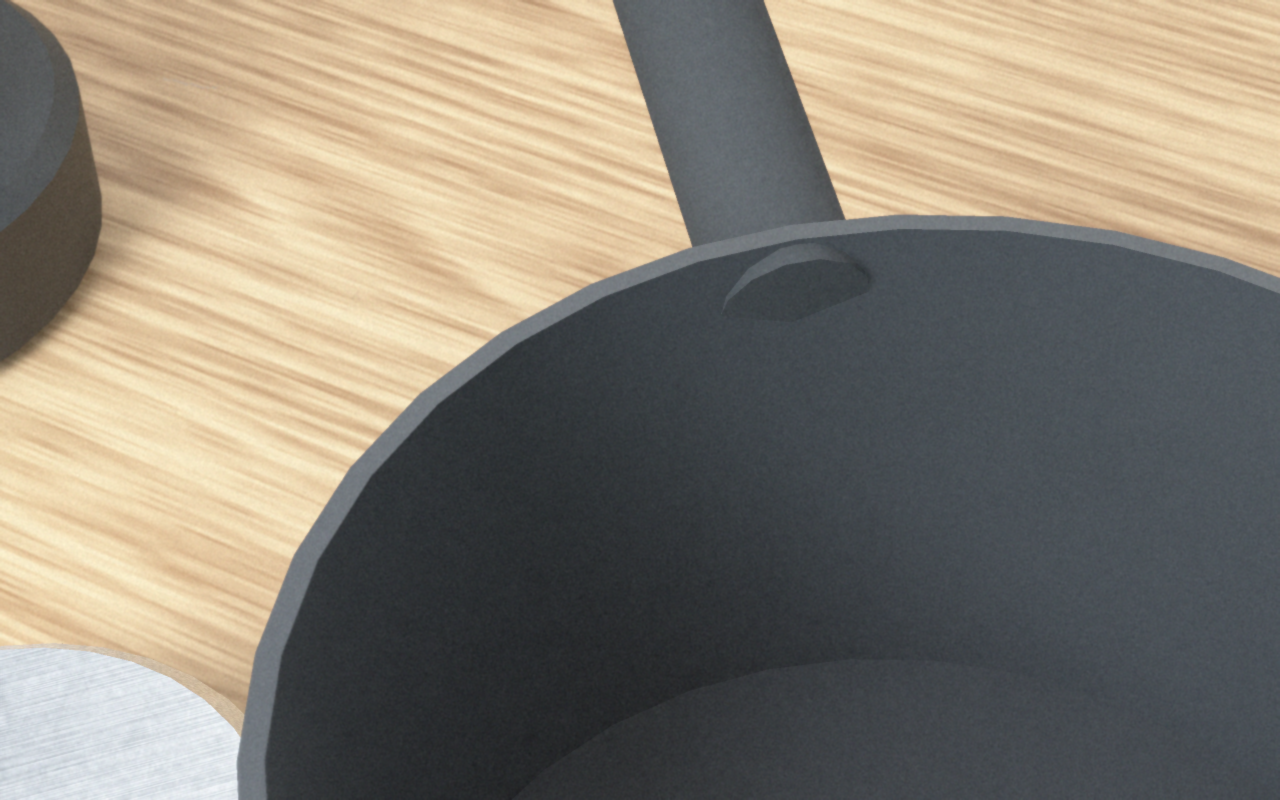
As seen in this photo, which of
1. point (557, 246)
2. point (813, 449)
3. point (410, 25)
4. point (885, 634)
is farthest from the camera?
point (410, 25)

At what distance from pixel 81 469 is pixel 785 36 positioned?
185 mm

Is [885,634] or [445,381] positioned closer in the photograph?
[445,381]

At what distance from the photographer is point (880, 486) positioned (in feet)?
1.111

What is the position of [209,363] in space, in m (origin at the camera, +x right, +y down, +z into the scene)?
(-0.080, -0.007, 0.419)

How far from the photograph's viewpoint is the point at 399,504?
28.0cm

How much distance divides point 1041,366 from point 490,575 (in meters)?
0.084

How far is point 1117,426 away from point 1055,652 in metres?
0.051

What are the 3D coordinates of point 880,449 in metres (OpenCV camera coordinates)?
(0.036, 0.007, 0.333)

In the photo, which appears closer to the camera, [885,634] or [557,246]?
[885,634]

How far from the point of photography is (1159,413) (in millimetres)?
318

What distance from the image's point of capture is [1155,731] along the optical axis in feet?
1.173

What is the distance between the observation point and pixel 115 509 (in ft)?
1.291

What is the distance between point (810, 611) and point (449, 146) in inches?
6.04

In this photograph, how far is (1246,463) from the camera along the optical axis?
316mm

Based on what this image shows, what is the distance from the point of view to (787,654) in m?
0.363

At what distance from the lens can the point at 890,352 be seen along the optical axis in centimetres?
32.0

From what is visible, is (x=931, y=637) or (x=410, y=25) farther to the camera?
(x=410, y=25)

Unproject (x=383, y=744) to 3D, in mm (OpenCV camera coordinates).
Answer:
(-34, 46, 299)

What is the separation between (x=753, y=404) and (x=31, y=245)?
15.6 cm

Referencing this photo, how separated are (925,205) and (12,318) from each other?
0.179 m

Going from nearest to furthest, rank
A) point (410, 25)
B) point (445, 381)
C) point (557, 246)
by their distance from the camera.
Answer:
point (445, 381) < point (557, 246) < point (410, 25)

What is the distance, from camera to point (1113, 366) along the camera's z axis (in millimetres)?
316
